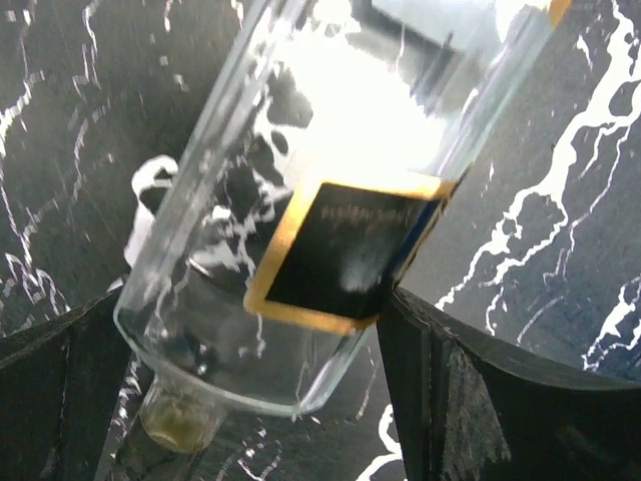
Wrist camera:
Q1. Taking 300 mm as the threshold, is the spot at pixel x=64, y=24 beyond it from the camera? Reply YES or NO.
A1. NO

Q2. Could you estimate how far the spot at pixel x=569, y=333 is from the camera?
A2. approx. 196 mm

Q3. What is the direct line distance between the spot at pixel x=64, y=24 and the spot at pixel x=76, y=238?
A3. approx. 78 mm

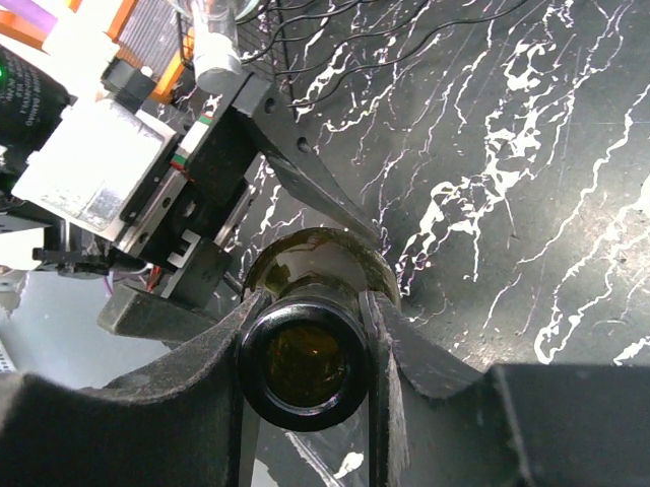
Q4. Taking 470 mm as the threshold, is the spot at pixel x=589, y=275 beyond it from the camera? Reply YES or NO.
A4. NO

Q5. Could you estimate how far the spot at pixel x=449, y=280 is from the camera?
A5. approx. 378 mm

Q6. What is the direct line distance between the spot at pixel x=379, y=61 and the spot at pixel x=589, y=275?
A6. approx. 277 mm

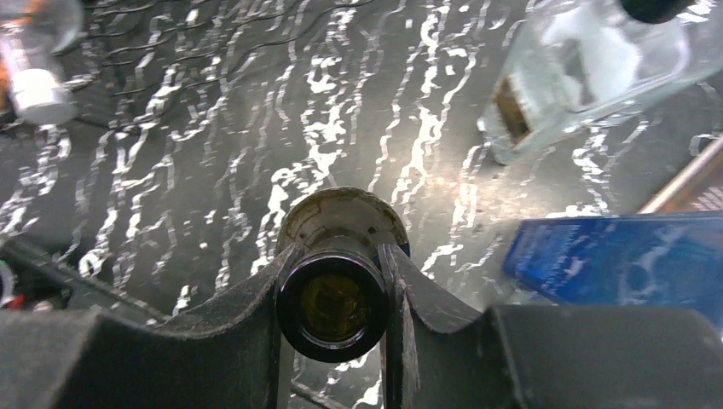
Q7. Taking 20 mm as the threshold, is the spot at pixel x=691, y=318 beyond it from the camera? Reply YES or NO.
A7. YES

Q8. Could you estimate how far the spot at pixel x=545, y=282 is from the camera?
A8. approx. 245 mm

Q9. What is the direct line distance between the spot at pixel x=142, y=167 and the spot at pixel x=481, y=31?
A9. approx. 421 mm

